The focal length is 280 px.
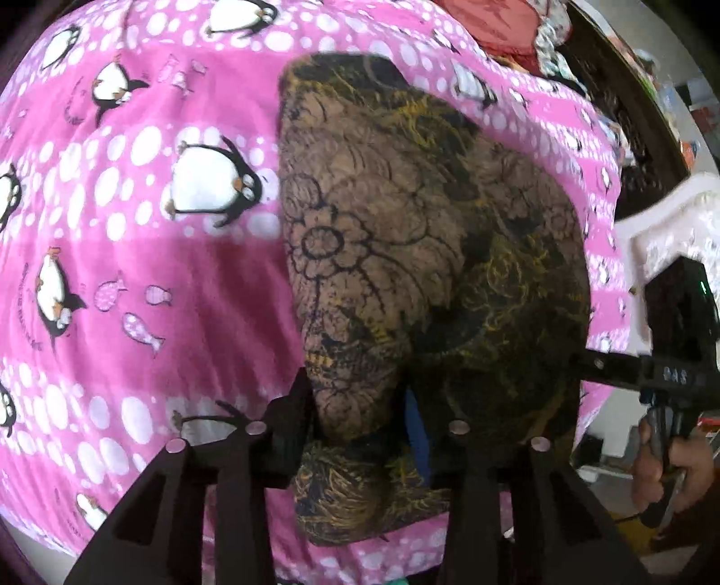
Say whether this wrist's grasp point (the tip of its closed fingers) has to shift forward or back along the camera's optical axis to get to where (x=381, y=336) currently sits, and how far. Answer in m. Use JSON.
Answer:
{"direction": "back", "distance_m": 0.036}

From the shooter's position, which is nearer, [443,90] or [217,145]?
[217,145]

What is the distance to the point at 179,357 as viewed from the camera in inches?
4.11

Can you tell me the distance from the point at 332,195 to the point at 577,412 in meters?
0.216

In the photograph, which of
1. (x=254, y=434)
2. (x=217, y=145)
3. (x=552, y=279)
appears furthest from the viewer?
(x=552, y=279)

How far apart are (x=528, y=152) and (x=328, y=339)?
25.6cm

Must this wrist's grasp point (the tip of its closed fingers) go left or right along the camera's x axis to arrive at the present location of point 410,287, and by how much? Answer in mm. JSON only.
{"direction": "right", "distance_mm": 20}

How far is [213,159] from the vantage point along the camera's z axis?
0.372 ft

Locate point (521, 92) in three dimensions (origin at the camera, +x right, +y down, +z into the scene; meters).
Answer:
(0.301, -0.382, 0.329)

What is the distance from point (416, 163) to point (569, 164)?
25.1 centimetres

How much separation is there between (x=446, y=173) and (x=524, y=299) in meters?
0.089

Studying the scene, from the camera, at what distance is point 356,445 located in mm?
93

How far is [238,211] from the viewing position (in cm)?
12.2

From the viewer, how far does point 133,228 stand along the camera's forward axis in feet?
0.316

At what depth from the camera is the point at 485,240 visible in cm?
14.3

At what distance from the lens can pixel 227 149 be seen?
0.383 ft

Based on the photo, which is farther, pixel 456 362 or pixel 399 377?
pixel 456 362

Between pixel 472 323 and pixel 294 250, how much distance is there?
0.318ft

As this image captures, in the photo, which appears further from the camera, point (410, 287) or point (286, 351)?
point (286, 351)

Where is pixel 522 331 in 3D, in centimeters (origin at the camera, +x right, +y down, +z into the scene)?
(10.0, 1.8, 14.6)

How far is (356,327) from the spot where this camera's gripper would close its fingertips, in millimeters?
45

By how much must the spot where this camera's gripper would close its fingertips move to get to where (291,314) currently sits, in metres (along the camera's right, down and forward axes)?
(-0.032, -0.029, 0.003)

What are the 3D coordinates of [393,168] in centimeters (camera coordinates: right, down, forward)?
(1.6, -5.9, 11.3)

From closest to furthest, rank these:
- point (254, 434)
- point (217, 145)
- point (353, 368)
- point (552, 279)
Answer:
point (254, 434)
point (353, 368)
point (217, 145)
point (552, 279)

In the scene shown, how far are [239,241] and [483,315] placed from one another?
0.132 m

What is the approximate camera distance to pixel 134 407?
0.299 feet

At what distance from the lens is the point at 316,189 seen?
103 millimetres
